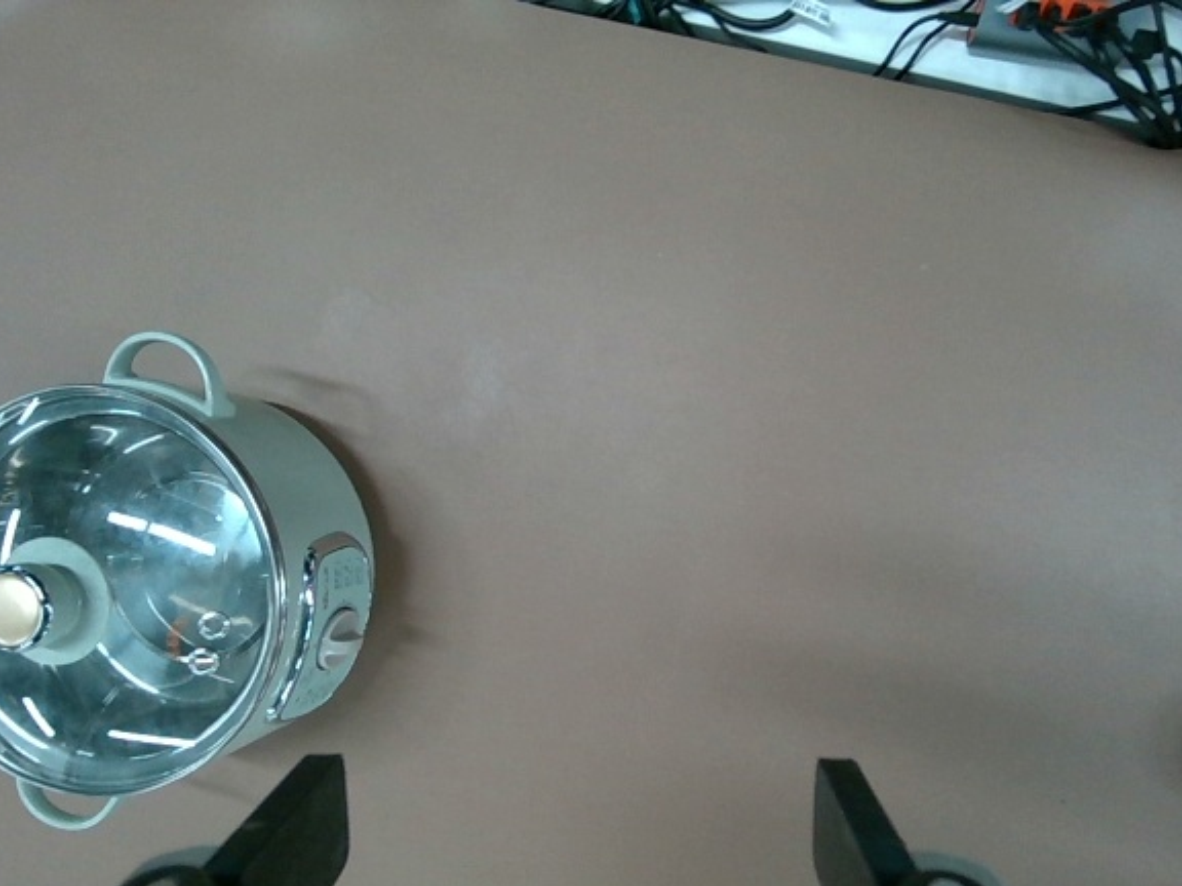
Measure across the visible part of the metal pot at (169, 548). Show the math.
True size ≈ 23.1 cm
Edges: (43, 390), (231, 748)
Apparent size = sqrt((231 - 43)^2 + (748 - 390)^2) = 404 px
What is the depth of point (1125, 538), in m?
0.522
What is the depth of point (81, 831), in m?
0.621
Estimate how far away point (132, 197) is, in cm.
58.7
